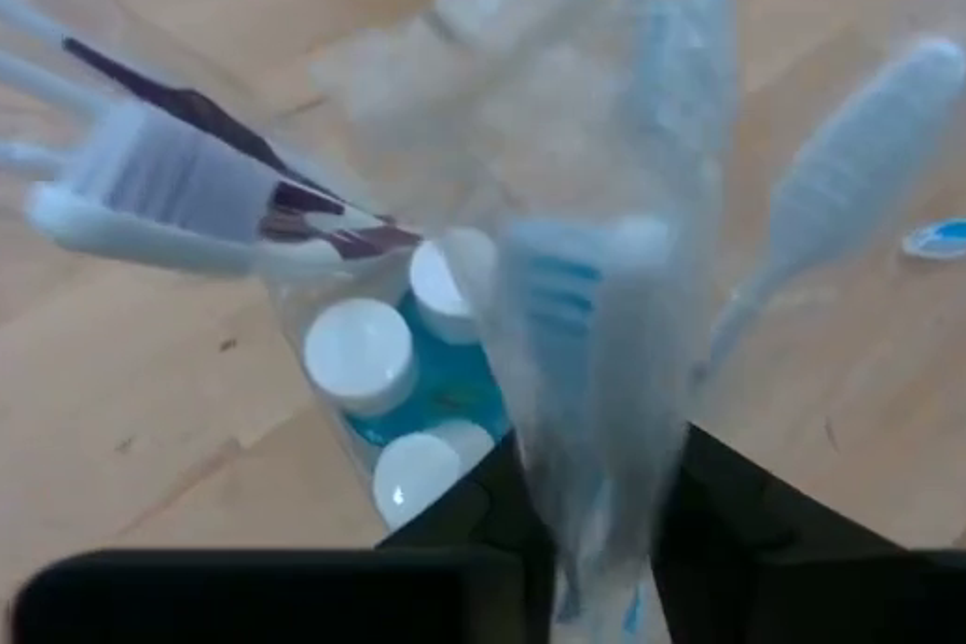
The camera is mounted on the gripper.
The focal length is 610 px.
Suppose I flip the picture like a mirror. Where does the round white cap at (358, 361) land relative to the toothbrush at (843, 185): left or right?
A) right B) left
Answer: A)
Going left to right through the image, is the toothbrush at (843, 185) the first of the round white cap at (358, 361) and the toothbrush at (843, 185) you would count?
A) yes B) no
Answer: B)
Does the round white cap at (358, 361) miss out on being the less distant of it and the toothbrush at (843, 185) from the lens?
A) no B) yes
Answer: A)
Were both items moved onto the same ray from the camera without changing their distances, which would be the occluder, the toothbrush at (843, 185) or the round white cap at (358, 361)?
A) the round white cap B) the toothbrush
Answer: A)
